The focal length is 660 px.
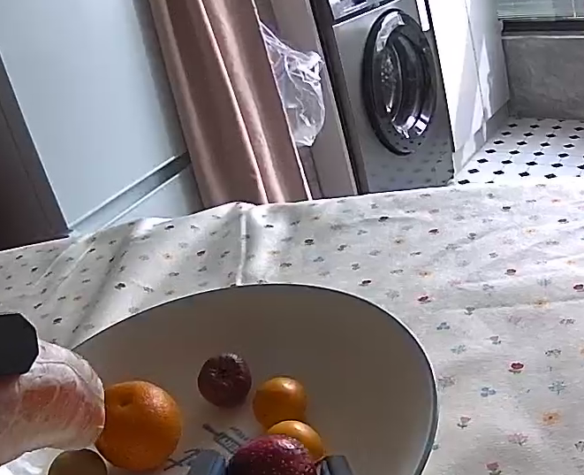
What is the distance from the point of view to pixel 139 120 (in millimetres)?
1225

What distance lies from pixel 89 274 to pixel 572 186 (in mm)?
386

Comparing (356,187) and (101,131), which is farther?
(356,187)

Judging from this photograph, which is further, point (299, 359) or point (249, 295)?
point (249, 295)

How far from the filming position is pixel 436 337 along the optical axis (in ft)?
1.11

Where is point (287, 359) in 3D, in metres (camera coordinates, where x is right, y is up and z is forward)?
(-0.002, -0.060, 0.323)

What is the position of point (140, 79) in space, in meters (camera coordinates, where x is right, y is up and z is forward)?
(-0.287, 0.306, 1.216)

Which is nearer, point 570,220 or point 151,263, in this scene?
point 570,220

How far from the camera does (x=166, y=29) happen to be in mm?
1223

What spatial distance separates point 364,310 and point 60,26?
956 mm

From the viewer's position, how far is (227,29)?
1297mm

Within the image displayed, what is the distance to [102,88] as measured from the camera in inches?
45.24

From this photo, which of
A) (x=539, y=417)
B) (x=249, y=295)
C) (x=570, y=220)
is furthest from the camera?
(x=570, y=220)

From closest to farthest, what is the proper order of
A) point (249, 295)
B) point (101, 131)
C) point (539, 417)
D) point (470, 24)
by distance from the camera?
point (539, 417)
point (249, 295)
point (101, 131)
point (470, 24)

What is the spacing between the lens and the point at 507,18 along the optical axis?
8.855 ft

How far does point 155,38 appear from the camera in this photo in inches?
48.71

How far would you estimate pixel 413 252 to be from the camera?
1.411 ft

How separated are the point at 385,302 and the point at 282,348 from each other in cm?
8.3

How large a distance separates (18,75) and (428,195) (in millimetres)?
780

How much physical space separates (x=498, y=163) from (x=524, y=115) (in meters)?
0.52

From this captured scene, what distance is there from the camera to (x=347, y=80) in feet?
5.67

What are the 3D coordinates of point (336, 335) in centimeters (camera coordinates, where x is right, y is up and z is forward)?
(2.1, -4.7, 31.5)

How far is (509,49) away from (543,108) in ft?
0.95
